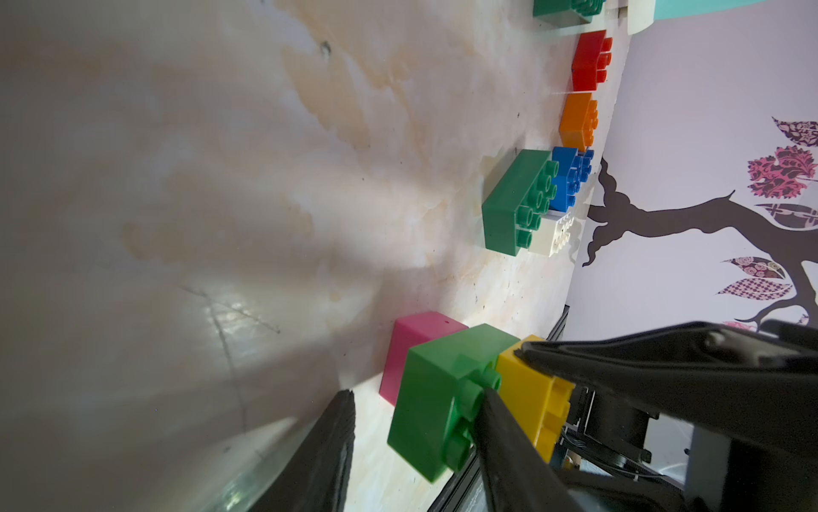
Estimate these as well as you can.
what correction lines the end effector up with the green brick at column 450, row 365? horizontal and vertical
Answer in centimeters.
1.2 right and 1.8 up
sideways + vertical offset from gripper axis to the small pink brick at column 421, row 327
Answer in centimeters.
0.4 right and 1.0 up
Work out how far the gripper fingertips are from the yellow brick at column 535, row 395. Answer in centimeters. Leave out the unit.
4.1
how far do I still have to push forward to be even with the small pink brick at column 421, row 327
Answer in centimeters. Leave out the unit.
2.4
